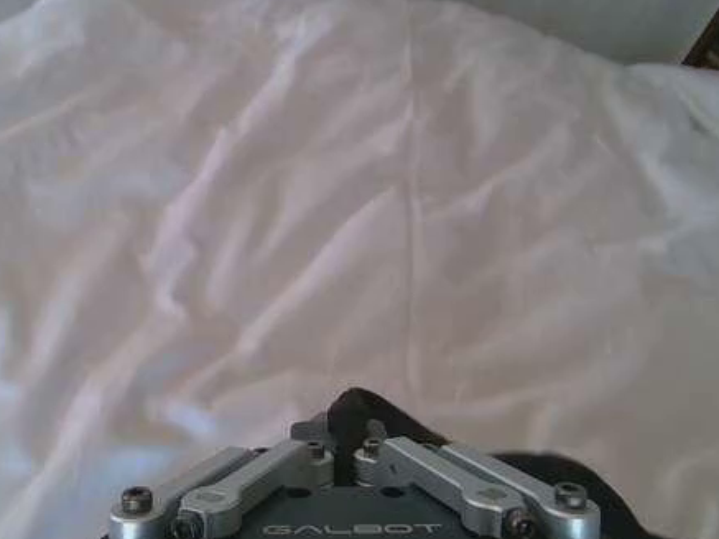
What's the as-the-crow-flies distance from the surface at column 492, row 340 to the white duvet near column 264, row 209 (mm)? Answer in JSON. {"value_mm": 220}
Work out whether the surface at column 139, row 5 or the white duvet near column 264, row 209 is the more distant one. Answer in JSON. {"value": "surface at column 139, row 5"}
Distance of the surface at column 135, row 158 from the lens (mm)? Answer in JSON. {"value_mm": 552}
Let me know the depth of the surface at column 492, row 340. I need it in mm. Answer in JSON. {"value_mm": 527}
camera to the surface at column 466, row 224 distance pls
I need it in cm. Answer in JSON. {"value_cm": 65.2}
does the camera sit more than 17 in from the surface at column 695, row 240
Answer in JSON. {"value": true}
